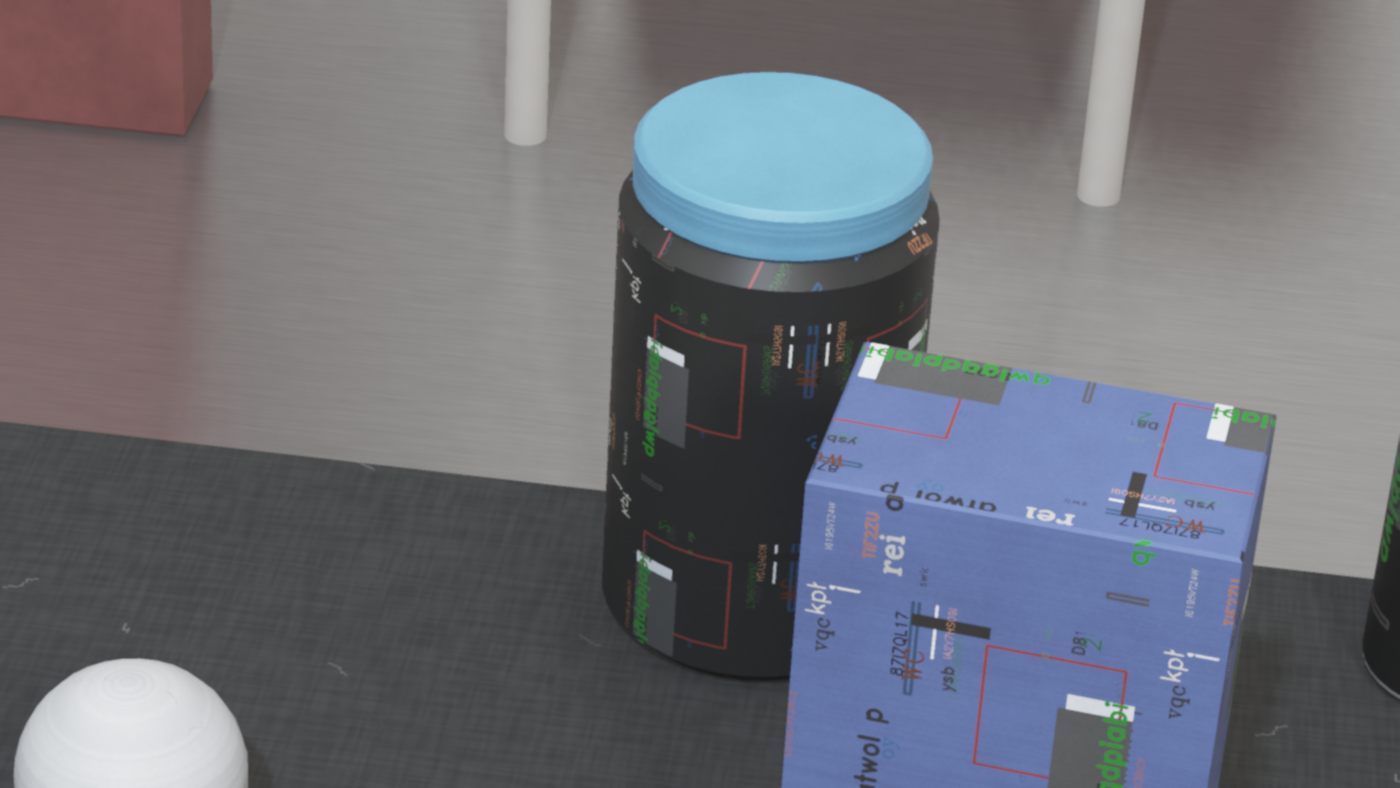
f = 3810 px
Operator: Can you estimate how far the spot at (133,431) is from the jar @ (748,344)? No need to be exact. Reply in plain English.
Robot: Close to 130 cm.
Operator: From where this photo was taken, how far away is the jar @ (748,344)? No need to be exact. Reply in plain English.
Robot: Maybe 96 cm.
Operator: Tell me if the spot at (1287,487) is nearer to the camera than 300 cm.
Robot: Yes
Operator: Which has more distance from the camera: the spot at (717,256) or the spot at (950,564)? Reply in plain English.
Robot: The spot at (717,256) is the more distant one.
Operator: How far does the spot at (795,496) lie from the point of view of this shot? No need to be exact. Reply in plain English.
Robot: Roughly 98 cm from the viewpoint.
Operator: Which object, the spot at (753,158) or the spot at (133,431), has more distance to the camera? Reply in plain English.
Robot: The spot at (133,431).
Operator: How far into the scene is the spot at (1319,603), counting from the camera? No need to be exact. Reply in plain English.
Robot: Roughly 106 cm.
